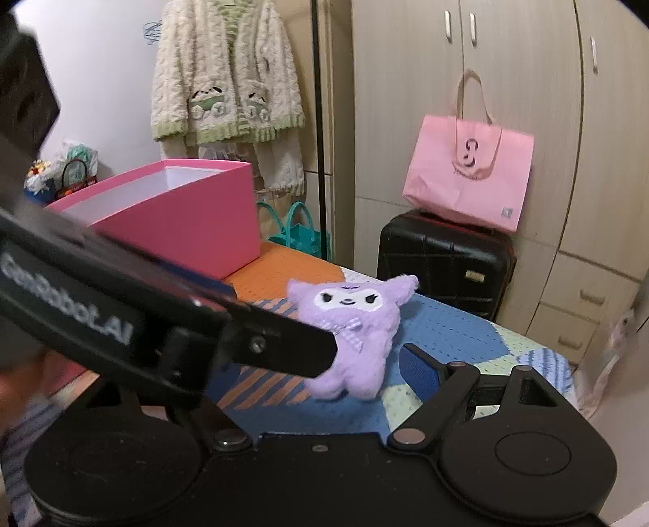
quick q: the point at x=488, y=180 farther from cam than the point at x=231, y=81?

no

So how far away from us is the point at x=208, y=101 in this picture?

81.0 cm

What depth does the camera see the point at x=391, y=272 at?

80.7 cm

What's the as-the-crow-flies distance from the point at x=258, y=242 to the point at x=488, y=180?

59.1 cm

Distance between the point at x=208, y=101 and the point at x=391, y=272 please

79.1 cm

